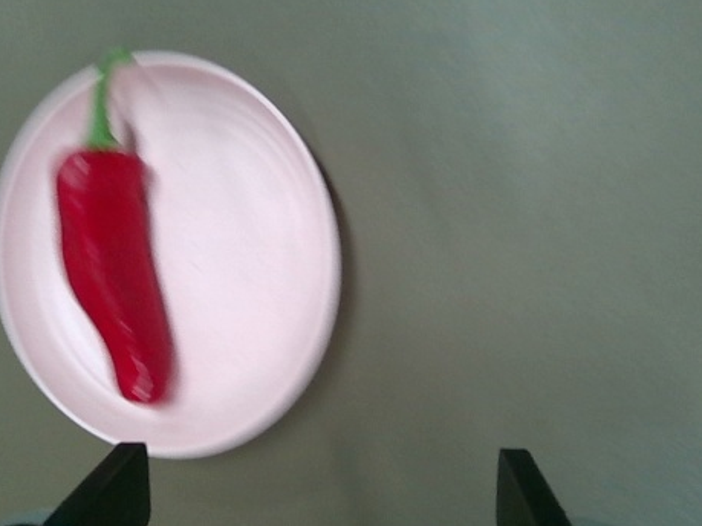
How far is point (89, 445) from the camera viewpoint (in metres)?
0.343

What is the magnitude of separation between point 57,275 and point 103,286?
5.9 cm

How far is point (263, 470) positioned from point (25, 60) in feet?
0.880

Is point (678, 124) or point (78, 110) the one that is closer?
point (678, 124)

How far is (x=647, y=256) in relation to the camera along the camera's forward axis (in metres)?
0.252

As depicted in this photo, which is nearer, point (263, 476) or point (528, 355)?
point (528, 355)

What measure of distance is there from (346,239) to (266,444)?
11.6 centimetres

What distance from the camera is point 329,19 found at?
0.941 ft

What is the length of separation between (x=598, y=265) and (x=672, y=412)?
70 millimetres

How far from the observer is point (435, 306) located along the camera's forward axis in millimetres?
281

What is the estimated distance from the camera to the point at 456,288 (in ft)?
0.910

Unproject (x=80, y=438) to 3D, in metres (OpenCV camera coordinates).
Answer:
(-0.157, 0.102, 0.345)

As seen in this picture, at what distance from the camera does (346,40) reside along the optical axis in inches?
11.22

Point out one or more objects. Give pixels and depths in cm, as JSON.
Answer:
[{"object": "plate", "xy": [251, 265], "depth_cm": 30.3}, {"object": "chili", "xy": [113, 274], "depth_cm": 29.3}]

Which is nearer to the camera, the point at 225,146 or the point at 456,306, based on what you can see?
the point at 456,306

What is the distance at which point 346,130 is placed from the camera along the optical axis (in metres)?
0.288

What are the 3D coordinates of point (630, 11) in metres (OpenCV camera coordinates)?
(0.119, -0.107, 0.248)

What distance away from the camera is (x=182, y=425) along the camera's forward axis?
307 mm
